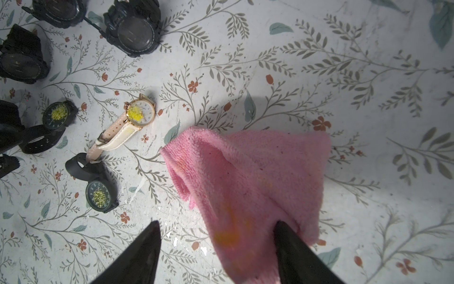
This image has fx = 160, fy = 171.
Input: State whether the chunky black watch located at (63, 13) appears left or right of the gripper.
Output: Left.
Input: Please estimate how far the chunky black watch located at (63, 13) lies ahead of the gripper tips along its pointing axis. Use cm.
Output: 20.8 centimeters.
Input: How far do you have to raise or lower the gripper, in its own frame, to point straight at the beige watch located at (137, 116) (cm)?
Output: 2.7 centimeters up.
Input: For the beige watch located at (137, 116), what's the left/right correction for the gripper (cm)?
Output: 9.7 centimeters to the left.
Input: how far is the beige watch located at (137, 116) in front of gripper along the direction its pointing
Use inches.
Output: 4.5 inches.
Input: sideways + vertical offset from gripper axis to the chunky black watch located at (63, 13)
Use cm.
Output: 22.1 centimeters to the left, then 13.6 centimeters up.
